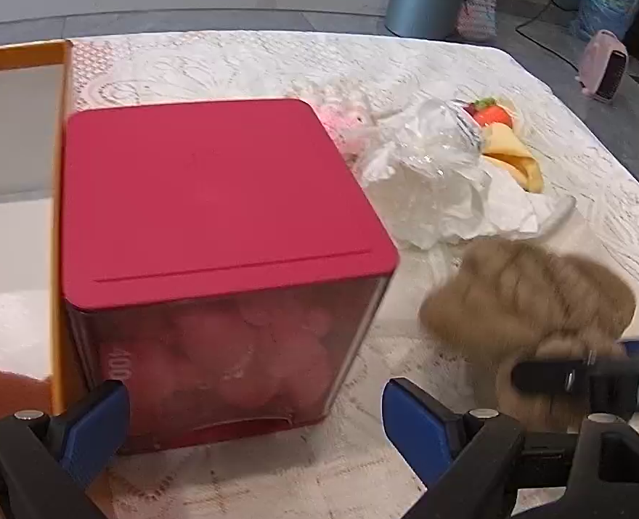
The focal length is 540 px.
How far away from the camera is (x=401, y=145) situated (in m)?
0.342

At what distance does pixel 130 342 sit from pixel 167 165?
7.3cm

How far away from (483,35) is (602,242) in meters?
1.621

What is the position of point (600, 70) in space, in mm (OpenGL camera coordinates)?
(1001, 650, -1642)

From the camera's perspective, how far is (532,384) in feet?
0.641

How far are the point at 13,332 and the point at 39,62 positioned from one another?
0.507 feet

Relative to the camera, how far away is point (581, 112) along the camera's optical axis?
159.2 cm

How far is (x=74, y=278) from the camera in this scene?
15.8cm

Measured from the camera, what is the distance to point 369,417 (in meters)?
0.277

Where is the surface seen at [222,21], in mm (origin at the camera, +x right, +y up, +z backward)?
(-280, 725, -1528)

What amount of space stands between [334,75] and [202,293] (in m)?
0.407

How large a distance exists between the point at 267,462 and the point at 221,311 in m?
0.109

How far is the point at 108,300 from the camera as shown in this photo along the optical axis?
0.510 feet

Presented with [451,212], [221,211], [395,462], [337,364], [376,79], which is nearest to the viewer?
[221,211]

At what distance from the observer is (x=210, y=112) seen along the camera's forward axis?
0.780 feet

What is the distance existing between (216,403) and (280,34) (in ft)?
1.586

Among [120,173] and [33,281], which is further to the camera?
[33,281]

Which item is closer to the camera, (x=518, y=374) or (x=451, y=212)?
(x=518, y=374)

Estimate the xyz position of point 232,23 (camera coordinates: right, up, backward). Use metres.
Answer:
(-0.251, 0.715, -1.528)

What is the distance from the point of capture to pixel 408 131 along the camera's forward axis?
1.155 ft

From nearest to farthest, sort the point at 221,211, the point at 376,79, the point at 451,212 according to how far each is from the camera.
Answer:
1. the point at 221,211
2. the point at 451,212
3. the point at 376,79

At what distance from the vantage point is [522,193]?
38.3cm

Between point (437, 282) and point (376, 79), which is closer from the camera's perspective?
point (437, 282)
